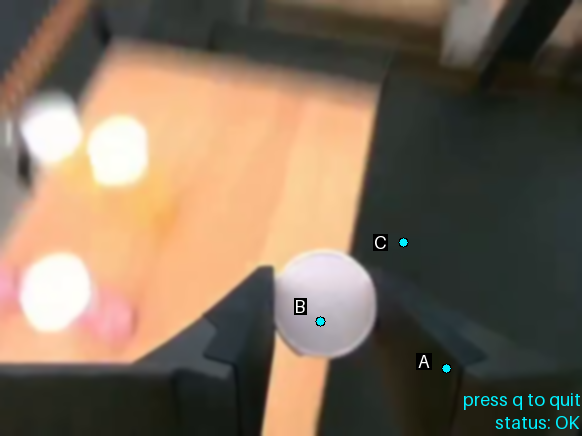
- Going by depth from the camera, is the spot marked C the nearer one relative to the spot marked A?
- No.
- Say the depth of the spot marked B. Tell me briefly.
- About 3.6 inches.
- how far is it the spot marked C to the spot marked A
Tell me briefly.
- Straight line: 13.3 inches.
